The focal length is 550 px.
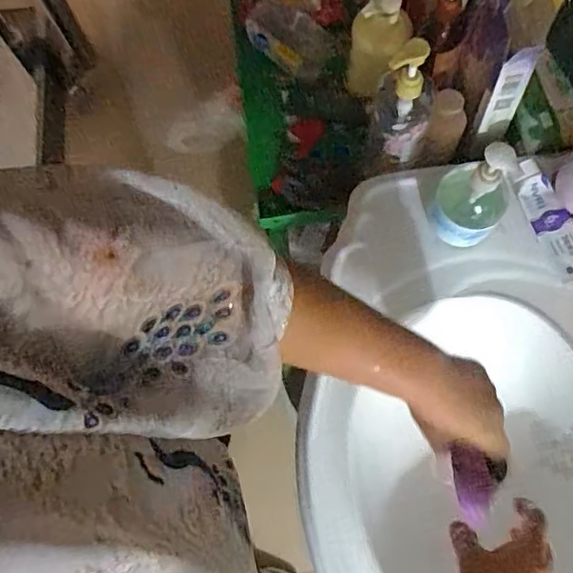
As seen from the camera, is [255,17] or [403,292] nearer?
[403,292]

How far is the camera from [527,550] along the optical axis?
1.402ft

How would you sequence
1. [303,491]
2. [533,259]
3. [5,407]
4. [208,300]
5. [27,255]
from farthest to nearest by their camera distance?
1. [533,259]
2. [303,491]
3. [208,300]
4. [27,255]
5. [5,407]

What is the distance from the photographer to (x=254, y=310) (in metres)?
0.35

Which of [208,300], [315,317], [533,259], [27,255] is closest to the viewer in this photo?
[27,255]

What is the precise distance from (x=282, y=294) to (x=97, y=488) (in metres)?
0.17

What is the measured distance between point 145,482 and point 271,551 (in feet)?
3.38

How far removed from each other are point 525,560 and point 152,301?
352 millimetres

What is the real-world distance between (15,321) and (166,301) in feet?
0.32

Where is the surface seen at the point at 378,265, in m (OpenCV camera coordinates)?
(0.119, -0.027, 0.698)

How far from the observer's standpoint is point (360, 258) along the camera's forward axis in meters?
0.70

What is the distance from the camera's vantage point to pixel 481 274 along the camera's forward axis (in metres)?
0.69

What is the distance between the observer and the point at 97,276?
0.30 meters

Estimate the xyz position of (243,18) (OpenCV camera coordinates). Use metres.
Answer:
(-0.072, -0.456, 0.944)

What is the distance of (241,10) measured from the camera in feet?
3.09

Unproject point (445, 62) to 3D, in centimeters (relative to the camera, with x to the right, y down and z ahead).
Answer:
(22.1, -31.1, 74.9)

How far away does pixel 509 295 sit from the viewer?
685 mm

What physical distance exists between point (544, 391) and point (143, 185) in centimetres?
58.3

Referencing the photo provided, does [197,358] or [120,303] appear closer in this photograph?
[120,303]

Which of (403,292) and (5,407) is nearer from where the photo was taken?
(5,407)

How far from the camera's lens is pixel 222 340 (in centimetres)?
37.9

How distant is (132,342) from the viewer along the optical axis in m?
0.33

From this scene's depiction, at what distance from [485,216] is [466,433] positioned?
0.911 feet
